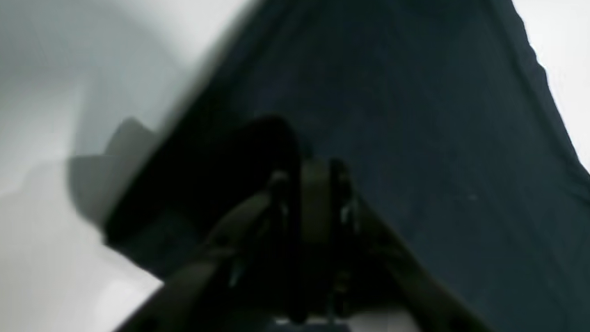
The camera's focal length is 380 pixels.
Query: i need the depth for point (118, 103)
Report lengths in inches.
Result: 5.7
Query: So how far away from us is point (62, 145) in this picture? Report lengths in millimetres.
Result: 134
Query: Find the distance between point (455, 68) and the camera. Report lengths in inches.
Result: 10.7
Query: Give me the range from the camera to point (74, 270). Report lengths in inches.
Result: 5.3
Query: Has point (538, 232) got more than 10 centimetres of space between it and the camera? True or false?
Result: True
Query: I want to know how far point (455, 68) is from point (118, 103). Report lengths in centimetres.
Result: 22.7
